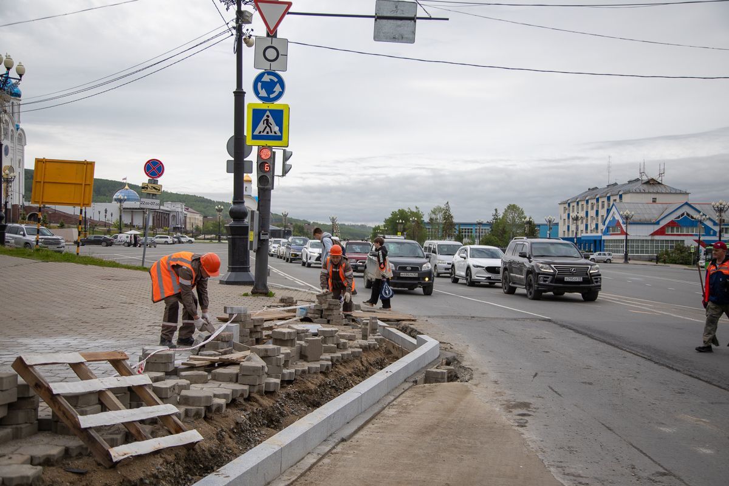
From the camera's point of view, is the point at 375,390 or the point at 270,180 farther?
the point at 270,180

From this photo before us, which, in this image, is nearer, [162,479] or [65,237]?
[162,479]

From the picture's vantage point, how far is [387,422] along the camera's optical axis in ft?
19.0

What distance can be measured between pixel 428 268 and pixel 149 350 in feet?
49.6

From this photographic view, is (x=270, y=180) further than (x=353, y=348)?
Yes

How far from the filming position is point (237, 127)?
15.6 m

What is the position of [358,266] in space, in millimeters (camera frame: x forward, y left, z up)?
(28453, 280, -1052)

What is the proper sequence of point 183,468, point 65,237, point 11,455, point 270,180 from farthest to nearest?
point 65,237
point 270,180
point 183,468
point 11,455

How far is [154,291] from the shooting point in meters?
7.16

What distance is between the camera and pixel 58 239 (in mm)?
36688

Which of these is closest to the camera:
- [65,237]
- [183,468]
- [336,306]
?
[183,468]

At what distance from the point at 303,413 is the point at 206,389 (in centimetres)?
120

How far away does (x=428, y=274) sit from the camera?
20203 millimetres

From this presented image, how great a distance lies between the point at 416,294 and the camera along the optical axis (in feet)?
67.1

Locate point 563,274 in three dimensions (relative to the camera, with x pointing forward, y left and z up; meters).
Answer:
(18.78, -5.76, -0.92)

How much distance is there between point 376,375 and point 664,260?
72442mm

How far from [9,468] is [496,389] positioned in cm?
530

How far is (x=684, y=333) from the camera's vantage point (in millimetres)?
12266

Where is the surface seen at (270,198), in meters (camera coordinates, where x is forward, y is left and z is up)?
(14.94, 2.17, 1.01)

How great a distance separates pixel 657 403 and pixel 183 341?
17.0 feet

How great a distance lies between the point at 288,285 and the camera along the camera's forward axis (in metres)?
21.7

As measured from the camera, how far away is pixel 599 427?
5820 millimetres

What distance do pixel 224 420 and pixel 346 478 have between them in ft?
3.52
